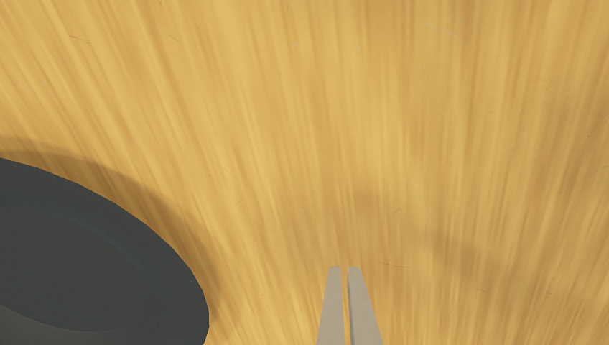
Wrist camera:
Estimate the distance between the camera and pixel (413, 45). Measure in millimetres.
124 millimeters from the camera.
Along the viewing direction, how far away is pixel (272, 134) in millimetres?
About 147 millimeters from the camera.
distance from camera to the plate at (87, 269) in millimetres?
I'd say 192 millimeters.
Report the point-to-point distance between pixel (272, 134) and the plate at (87, 269). Measure in millimetres.
Approximately 132 millimeters.
What's nearer the camera in this picture, pixel (483, 259) or pixel (320, 150)?
Pixel (320, 150) is nearer.
camera to pixel (494, 205) distance pls
Measure in millimetres.
Depth: 161 millimeters.
Along the viewing direction, how far away is pixel (77, 215) in millimetres?
Looks like 162 millimeters.
